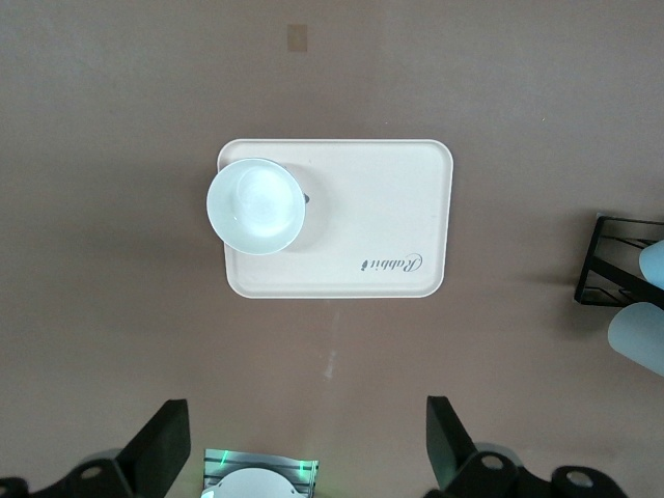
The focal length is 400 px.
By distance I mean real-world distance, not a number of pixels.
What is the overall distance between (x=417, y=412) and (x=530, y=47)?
0.549 meters

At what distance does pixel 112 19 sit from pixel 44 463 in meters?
0.708

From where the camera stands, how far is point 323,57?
49.1 centimetres

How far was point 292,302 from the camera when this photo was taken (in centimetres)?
59.2

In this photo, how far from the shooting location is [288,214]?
0.526m

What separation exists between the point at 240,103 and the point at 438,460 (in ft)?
1.578

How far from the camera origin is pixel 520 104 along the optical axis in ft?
1.673

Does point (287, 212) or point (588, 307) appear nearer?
point (287, 212)

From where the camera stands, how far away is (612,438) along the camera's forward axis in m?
0.673

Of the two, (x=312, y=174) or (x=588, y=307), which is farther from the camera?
(x=588, y=307)

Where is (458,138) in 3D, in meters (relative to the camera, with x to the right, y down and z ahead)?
(0.160, -0.150, 0.522)

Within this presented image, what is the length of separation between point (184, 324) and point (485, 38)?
0.562 metres

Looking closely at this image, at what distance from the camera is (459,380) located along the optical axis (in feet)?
2.084

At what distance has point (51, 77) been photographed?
496 millimetres

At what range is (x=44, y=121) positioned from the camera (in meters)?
0.511

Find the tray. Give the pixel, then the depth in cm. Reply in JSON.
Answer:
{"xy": [404, 208], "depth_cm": 54.9}

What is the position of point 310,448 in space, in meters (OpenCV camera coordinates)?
(-0.041, 0.329, 0.674)

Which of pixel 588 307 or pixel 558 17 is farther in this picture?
pixel 588 307
